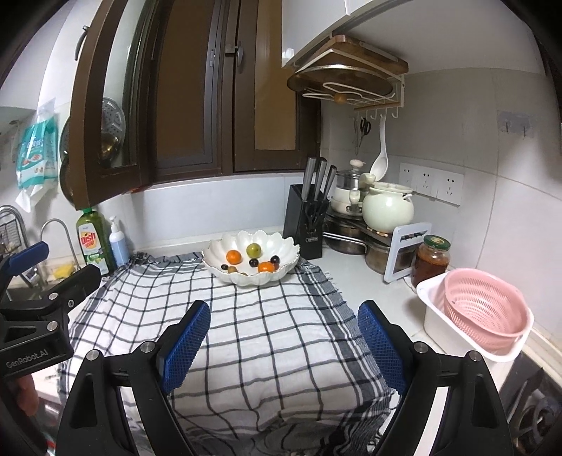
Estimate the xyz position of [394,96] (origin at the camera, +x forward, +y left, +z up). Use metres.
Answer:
(0.482, -0.332, 0.436)

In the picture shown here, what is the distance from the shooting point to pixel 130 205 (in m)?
0.60

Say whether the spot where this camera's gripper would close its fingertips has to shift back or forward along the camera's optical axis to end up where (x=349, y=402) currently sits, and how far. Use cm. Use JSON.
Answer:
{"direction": "forward", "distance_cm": 12.8}

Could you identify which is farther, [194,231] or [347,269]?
[194,231]

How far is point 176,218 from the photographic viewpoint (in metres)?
0.69

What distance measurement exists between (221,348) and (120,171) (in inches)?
20.83

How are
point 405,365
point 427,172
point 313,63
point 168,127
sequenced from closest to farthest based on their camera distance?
point 405,365 < point 313,63 < point 427,172 < point 168,127

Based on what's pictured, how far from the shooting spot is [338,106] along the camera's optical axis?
28.09 inches

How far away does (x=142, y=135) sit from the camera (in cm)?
54.6

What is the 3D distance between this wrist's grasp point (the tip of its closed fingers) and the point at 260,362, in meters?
0.28

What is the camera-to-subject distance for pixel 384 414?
222mm

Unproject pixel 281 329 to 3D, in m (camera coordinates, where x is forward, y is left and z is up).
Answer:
(0.424, 0.005, -0.182)

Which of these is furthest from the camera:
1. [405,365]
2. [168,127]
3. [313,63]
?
[168,127]

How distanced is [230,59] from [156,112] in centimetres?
35.3

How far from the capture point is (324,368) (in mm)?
327

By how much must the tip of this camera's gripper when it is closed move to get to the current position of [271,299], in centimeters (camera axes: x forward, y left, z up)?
(38.7, 3.3, -10.5)

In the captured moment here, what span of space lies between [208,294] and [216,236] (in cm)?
28.7

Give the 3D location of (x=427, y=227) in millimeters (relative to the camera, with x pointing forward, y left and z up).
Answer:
(545, -426, 42)

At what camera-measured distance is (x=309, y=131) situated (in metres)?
0.80

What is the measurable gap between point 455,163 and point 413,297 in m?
0.41

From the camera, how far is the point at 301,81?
0.56 m

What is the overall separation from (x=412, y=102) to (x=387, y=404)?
0.83m

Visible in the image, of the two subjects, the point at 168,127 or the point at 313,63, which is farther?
the point at 168,127

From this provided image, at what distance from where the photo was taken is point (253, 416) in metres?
0.24

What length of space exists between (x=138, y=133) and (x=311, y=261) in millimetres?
717

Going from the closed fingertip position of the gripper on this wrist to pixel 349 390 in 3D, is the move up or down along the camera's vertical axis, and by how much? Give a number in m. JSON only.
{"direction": "down", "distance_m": 0.205}

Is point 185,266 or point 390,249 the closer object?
point 390,249
